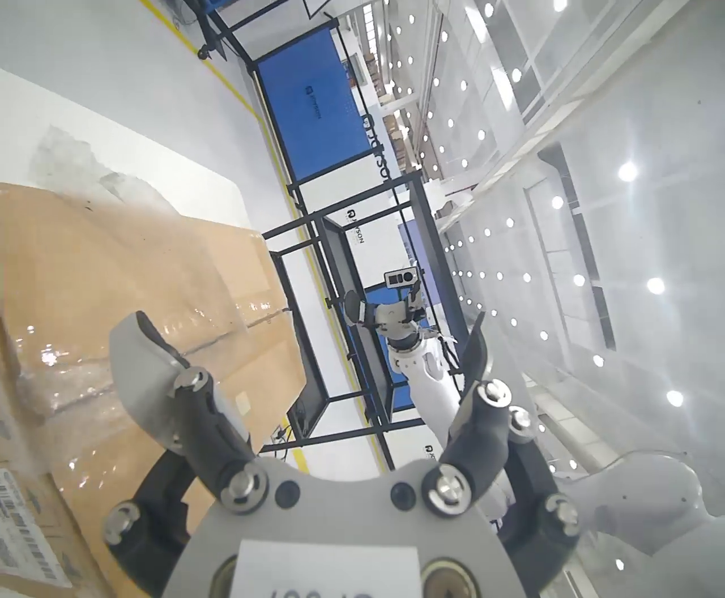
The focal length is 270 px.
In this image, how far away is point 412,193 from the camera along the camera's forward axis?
2.898 feet

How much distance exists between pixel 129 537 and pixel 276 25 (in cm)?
399.7

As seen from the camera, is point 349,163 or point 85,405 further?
point 349,163

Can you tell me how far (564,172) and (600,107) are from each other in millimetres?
919

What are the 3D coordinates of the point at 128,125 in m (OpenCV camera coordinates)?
(-1.022, -0.836, 1.189)

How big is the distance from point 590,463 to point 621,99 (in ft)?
17.127

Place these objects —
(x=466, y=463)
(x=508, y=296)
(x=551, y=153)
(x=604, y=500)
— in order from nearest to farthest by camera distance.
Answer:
(x=466, y=463)
(x=604, y=500)
(x=551, y=153)
(x=508, y=296)

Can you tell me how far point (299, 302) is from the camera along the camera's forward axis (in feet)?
8.088

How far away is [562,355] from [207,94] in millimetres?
6509

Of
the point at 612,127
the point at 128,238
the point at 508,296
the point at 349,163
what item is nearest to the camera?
the point at 128,238

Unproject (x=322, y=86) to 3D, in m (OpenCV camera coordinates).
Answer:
(-0.266, -2.383, 2.871)

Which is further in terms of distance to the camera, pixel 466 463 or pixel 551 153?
pixel 551 153

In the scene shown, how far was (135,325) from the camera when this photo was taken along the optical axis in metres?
0.088

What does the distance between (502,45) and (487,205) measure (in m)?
2.543

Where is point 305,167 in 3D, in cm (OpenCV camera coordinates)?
(-45.6, -153.1, 300.3)

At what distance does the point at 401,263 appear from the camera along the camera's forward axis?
9.836 feet

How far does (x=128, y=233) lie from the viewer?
18.1cm

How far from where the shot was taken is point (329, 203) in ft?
9.826

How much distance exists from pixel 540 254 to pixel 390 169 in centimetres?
345.2

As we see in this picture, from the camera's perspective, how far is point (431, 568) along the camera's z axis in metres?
0.046

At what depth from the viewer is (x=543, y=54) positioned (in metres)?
3.317

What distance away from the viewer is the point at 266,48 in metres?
2.892

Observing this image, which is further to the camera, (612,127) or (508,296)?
(508,296)
